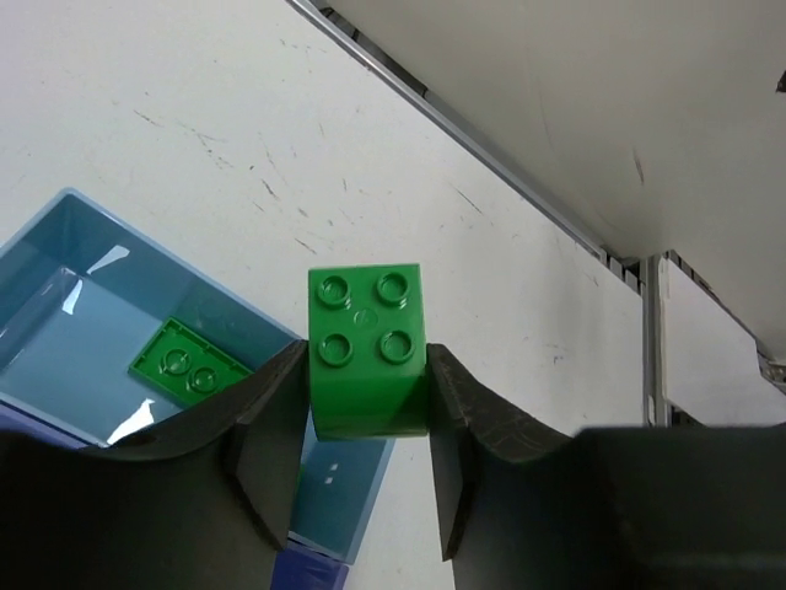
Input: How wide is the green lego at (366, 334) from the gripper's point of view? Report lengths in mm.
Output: 31
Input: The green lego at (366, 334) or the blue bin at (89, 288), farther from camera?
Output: blue bin
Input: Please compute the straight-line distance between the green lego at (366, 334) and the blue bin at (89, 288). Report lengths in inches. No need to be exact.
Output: 7
